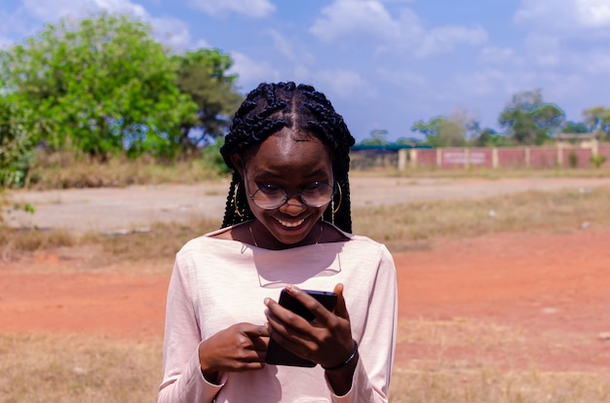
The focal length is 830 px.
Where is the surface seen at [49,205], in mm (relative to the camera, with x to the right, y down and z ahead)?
(-5137, 88, 16656)

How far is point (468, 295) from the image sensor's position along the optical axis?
7.63 meters

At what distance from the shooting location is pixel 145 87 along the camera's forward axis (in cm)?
2658

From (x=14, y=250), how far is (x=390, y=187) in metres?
15.3

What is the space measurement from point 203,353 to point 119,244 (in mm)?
8832

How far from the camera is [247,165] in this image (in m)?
1.88

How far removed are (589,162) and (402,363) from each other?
38.7 metres

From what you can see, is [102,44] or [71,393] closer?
[71,393]

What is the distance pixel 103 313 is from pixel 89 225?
19.9 ft

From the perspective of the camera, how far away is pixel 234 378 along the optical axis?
1724 mm

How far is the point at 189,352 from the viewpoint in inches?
70.9

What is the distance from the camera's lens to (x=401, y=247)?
10.4 m

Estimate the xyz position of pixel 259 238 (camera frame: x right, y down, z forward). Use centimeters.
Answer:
(-10, 8, 191)

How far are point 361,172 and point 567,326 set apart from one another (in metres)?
29.3

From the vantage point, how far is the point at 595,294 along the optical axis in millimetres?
7504

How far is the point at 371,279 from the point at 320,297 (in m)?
0.30

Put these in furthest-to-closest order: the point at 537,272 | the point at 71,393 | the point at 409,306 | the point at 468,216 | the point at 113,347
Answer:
the point at 468,216 → the point at 537,272 → the point at 409,306 → the point at 113,347 → the point at 71,393

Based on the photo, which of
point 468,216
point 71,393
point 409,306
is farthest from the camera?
point 468,216

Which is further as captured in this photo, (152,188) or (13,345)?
(152,188)

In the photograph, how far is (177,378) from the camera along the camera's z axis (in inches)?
70.7

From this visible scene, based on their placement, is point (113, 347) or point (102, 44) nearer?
point (113, 347)

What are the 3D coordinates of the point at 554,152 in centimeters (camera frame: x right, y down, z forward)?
(1268, -250, 4206)

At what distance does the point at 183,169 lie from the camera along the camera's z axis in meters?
26.5
